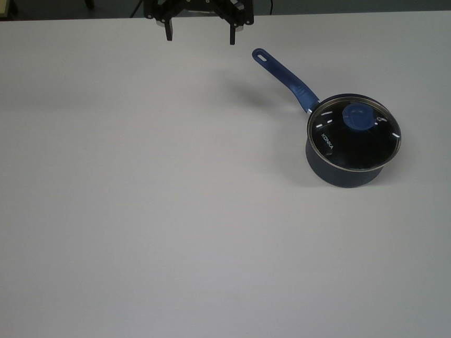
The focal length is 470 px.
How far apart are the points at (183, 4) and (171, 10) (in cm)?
2.3
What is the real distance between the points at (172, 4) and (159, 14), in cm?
2.5
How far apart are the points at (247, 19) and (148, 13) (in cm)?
13.7
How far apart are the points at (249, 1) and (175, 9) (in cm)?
10.0
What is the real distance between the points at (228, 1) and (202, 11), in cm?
4.1
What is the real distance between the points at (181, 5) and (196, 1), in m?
0.022
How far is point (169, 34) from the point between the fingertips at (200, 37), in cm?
4.8
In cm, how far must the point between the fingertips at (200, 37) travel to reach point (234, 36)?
5.2
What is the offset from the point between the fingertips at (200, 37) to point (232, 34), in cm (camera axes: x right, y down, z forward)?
4.9, 0.3, -2.2
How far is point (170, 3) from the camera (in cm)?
63.6
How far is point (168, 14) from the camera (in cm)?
64.6
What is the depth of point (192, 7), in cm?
63.4
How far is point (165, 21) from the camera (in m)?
0.657
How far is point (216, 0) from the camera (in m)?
0.622
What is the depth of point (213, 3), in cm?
61.7
